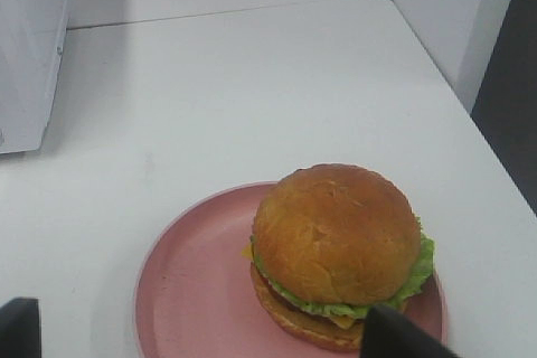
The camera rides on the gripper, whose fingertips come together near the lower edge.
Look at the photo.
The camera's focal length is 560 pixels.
Input: Estimate the left/right move needed to align the gripper with the burger at [337, 253]. (Unit: centimeters) Reply in plain English.
Output: In the left-right direction, the burger at [337, 253] is displaced from the claw by 7.7 centimeters to the right.
Input: Give the along-axis distance from the fingertip plane to the burger at [337, 253]. (Unit: centimeters) Reply in plain English.
Output: Looking down the gripper's axis, the fingertips are behind the burger at [337, 253] by 17.9 centimeters.
